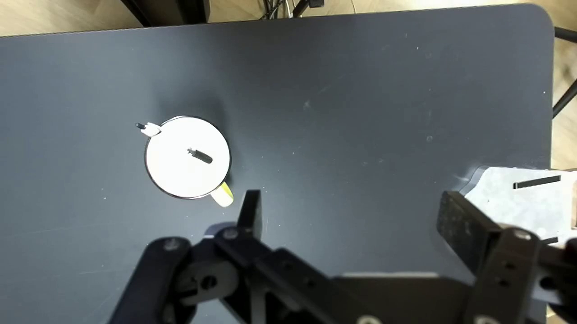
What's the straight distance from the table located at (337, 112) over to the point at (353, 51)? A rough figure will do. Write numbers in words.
Ninety-two millimetres.
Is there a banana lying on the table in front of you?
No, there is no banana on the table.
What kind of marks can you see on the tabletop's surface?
Small pale specks and scuffs
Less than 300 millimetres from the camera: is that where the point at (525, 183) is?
No.
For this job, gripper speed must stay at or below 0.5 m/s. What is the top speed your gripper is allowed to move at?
Your gripper may move at up to 0.5 m/s.
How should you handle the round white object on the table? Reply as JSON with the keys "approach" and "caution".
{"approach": "come down slowly from above and grip a part that sticks out at its edge, or its rim", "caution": "keep it level and use a gentle grip in case something is inside or the top is loose"}
